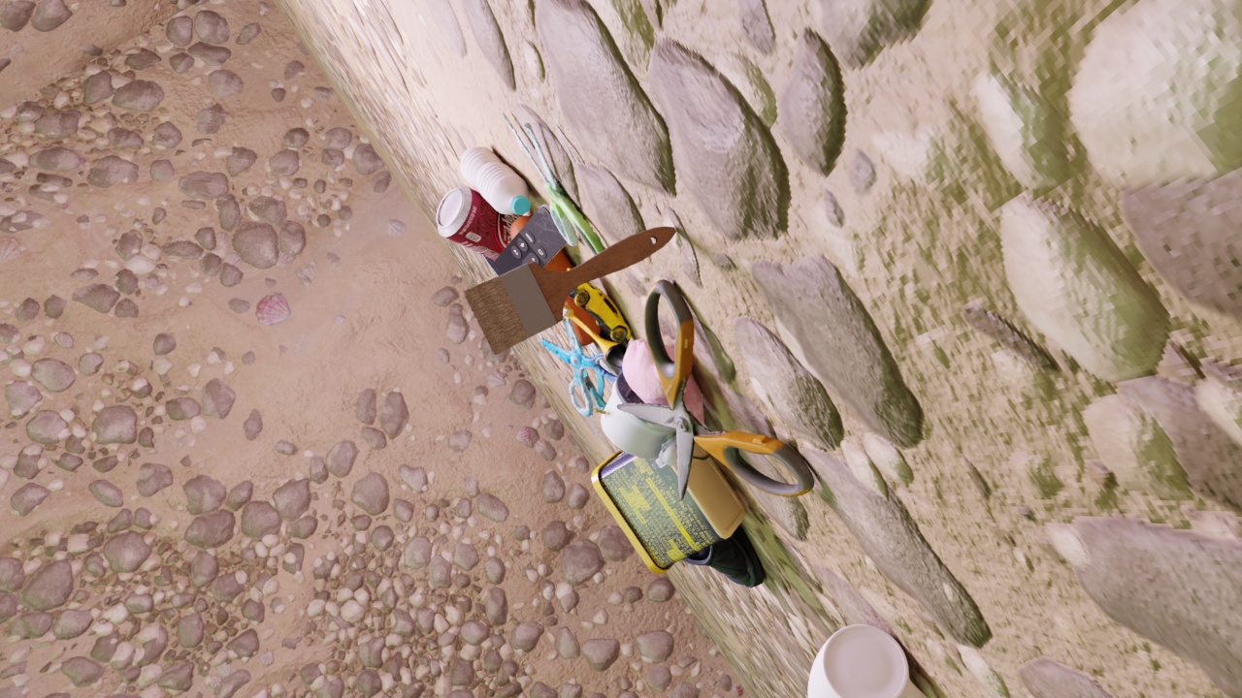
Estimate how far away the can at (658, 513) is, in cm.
96.1
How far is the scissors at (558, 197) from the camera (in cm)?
82.7
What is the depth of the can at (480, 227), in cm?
103.8
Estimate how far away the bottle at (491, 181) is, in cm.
97.7
